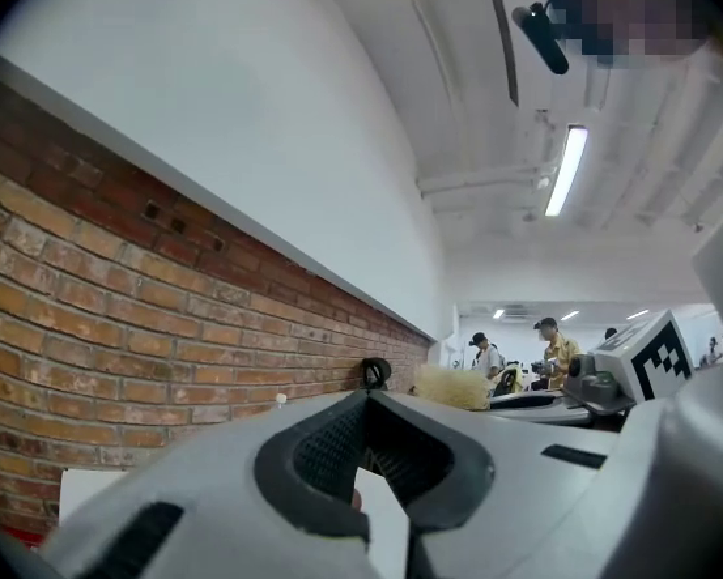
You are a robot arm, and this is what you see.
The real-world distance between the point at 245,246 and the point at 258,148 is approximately 0.28 m.
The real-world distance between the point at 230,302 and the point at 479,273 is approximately 3.47 m.
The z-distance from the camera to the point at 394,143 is 1.32 m.
